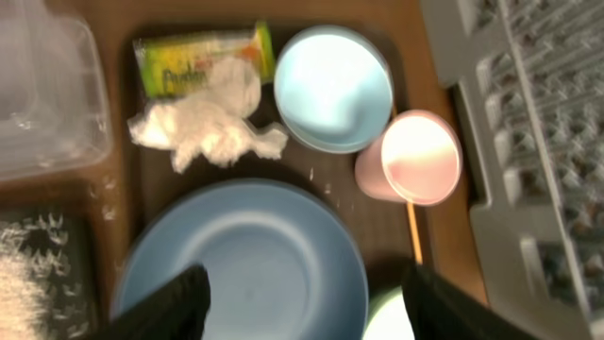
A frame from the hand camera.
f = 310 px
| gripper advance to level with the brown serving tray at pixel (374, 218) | 206 millimetres |
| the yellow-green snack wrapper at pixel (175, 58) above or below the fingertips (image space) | above |
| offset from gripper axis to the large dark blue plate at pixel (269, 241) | 34 millimetres left, 123 millimetres down |
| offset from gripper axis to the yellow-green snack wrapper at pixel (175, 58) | 124 millimetres left, 40 millimetres up |
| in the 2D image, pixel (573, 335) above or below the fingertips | below |
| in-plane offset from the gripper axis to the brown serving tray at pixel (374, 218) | 76 millimetres right, 121 millimetres down |
